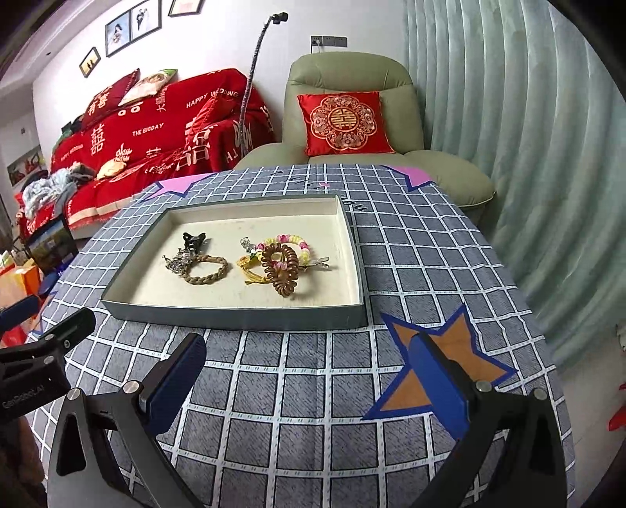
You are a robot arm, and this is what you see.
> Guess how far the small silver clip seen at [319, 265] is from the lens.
about 277 millimetres
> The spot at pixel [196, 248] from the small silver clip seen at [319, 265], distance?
about 166 millimetres
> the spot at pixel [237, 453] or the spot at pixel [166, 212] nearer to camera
the spot at pixel [237, 453]
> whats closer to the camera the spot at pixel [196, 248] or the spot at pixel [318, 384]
the spot at pixel [318, 384]
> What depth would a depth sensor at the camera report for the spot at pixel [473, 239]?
about 311 millimetres
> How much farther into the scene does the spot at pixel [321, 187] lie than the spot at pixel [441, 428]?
about 313 millimetres
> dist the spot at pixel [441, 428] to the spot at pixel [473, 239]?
about 289 millimetres
